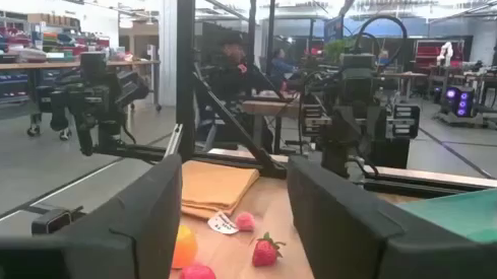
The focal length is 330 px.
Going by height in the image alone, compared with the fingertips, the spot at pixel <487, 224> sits lower.
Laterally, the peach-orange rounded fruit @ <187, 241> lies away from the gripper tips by 3 centimeters left.
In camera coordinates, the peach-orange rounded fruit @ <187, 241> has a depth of 43 centimeters.
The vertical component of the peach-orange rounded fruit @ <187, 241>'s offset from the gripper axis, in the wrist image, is 24 centimeters down.
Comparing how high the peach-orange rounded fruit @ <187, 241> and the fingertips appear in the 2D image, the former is lower.
